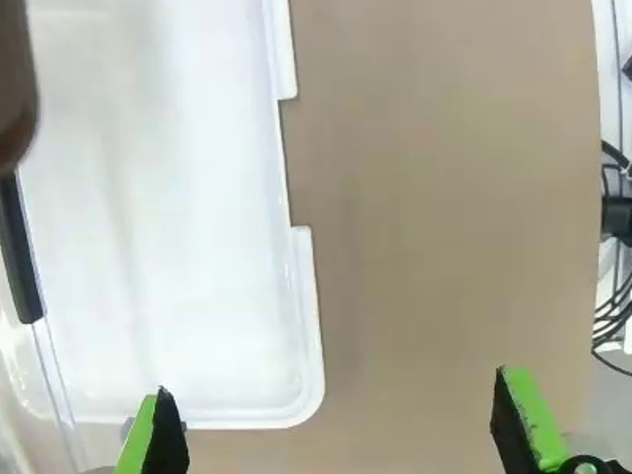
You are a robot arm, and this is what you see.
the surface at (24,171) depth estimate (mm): 457
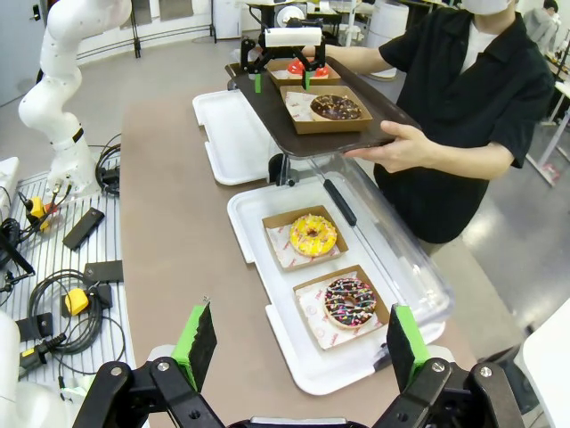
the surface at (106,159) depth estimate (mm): 990
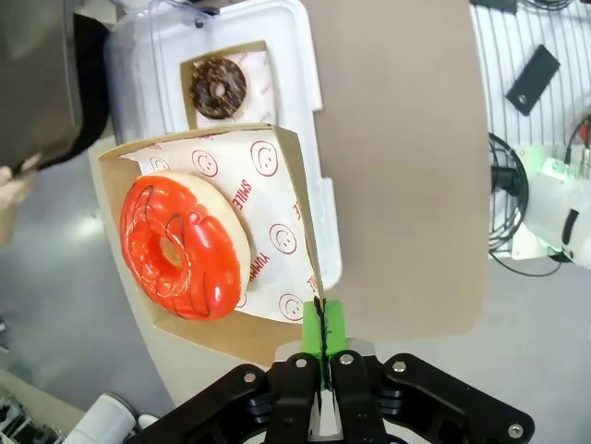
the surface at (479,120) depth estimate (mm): 426
